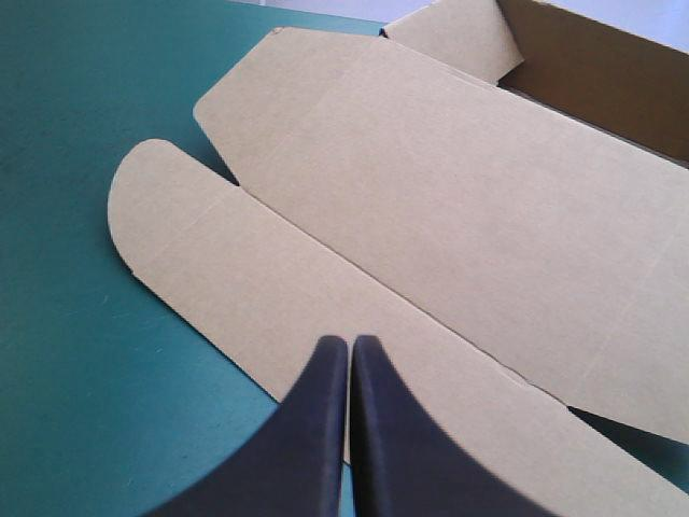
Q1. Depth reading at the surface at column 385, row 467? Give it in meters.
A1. It's 0.070 m away.

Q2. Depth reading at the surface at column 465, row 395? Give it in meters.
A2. It's 0.309 m away.

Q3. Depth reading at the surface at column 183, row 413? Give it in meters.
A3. It's 0.299 m away.

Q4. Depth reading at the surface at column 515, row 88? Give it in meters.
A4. It's 0.609 m away.

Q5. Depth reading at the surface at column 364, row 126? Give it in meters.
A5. It's 0.410 m away.

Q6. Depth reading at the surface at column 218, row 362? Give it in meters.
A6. It's 0.324 m away.

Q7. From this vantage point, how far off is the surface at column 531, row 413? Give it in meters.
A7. 0.301 m, roughly.

